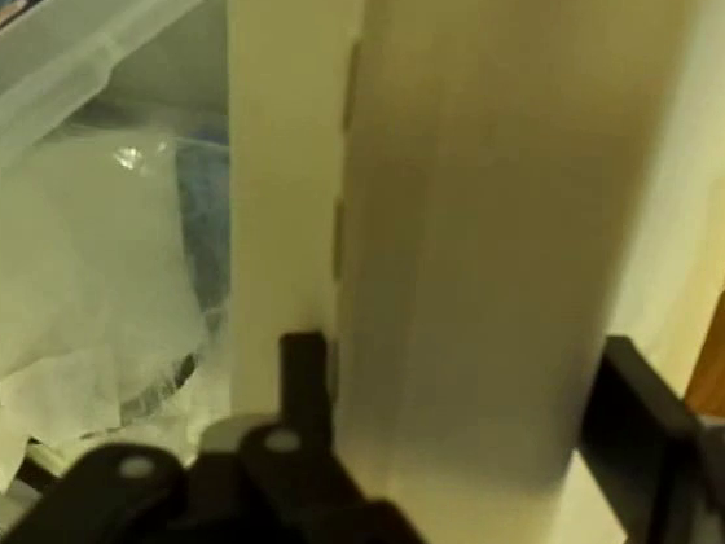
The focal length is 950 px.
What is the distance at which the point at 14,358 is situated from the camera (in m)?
0.37

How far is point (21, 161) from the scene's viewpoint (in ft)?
1.08

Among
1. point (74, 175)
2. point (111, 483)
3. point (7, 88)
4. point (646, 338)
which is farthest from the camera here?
point (74, 175)

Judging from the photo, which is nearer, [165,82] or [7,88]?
[7,88]

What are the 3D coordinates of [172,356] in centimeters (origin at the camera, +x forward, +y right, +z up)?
(42.9, -8.7, -3.9)

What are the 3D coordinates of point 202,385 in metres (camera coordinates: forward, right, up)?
(0.453, -0.078, -0.055)

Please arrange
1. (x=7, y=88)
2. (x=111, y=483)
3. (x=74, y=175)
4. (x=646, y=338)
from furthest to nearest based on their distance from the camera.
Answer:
(x=74, y=175)
(x=7, y=88)
(x=646, y=338)
(x=111, y=483)

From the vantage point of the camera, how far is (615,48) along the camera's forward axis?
0.12 metres

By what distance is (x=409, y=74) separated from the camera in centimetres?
12.9

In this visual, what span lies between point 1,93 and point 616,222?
0.456 feet

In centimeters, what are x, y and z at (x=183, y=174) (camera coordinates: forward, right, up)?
(37.4, -7.2, 3.9)

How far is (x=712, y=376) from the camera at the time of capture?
645 millimetres

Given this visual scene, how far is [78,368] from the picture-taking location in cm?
39.6

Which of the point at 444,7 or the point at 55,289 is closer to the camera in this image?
the point at 444,7

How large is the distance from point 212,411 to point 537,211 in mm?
355

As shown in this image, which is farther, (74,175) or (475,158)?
(74,175)

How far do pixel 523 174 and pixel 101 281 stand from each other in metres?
0.28

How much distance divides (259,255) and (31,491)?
0.30 meters

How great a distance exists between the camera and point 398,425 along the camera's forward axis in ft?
0.52

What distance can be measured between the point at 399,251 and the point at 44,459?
0.33m

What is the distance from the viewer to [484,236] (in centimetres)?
14.0

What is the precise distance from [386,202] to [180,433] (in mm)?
346

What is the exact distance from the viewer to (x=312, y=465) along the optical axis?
0.12 meters
